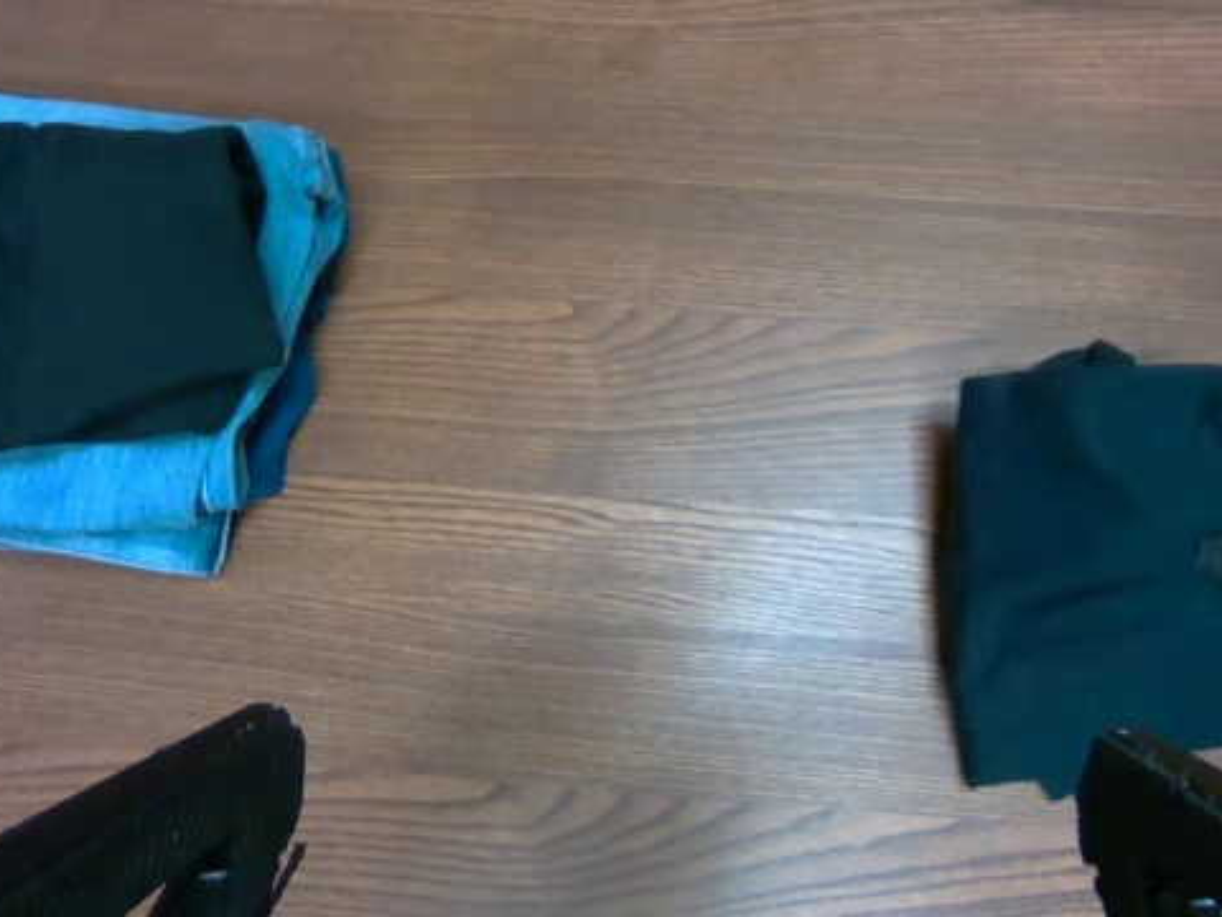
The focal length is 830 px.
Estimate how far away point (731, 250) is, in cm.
52.8
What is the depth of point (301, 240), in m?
0.444
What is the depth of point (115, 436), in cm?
40.8
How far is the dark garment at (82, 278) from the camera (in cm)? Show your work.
Actual size ≈ 15.2 cm
Edges: (82, 128), (82, 441)
Apparent size = 441 - 128 = 313 px
Distance from the camera = focal length × actual size / apparent size = 830 × 15.2 / 313 = 40.3 cm
